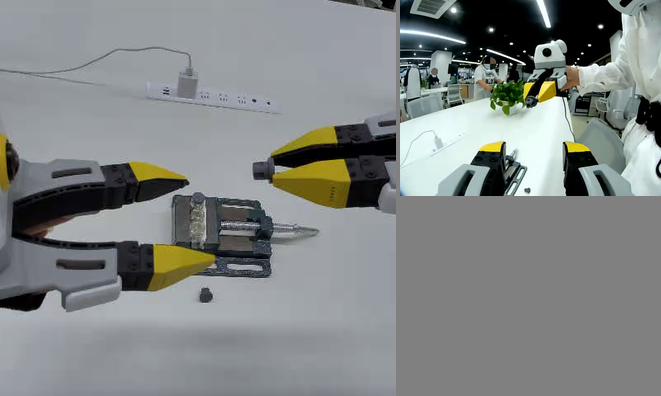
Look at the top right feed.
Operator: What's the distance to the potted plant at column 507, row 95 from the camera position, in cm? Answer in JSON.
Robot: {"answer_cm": 82.1}
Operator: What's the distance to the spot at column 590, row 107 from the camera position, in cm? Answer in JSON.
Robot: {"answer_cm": 271.2}
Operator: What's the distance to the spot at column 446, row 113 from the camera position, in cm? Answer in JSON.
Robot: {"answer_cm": 75.0}
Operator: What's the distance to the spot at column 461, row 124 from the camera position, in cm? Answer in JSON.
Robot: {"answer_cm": 61.2}
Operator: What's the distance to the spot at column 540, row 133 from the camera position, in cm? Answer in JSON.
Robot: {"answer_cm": 60.7}
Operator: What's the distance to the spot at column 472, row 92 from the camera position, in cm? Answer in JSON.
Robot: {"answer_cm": 445.4}
